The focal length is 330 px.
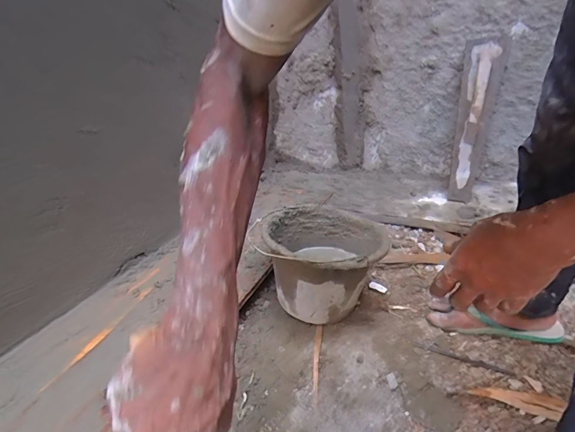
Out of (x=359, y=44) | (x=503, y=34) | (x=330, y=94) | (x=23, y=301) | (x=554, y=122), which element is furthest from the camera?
(x=330, y=94)

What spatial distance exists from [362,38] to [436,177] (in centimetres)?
60.9

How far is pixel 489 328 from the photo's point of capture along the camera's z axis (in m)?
0.741

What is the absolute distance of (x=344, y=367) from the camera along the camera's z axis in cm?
69.8

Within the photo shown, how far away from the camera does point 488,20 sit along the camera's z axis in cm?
105.6

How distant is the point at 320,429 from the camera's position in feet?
1.947

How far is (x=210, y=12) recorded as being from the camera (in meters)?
1.089

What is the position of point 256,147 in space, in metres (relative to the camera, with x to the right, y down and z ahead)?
(-0.030, -0.067, 0.323)

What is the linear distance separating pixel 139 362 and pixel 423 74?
4.224ft

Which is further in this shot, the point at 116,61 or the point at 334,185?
the point at 334,185

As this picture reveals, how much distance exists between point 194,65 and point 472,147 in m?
0.958

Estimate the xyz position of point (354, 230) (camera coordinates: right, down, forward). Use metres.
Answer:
(0.178, 0.038, 0.883)

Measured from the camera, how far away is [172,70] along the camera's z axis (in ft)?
3.223

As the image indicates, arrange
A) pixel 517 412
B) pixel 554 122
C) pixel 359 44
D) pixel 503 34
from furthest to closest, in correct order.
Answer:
pixel 359 44 > pixel 503 34 > pixel 517 412 > pixel 554 122

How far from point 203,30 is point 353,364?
1.049 m

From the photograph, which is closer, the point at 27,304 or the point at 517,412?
the point at 517,412

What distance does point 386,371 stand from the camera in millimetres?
686

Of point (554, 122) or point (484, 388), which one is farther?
point (484, 388)

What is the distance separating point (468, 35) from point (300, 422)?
4.024ft

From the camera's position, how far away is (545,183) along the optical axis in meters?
0.567

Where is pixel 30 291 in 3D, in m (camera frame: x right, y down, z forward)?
(-0.531, 0.156, 0.690)

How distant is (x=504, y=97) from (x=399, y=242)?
596 mm

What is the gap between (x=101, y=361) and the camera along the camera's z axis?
63.5 cm
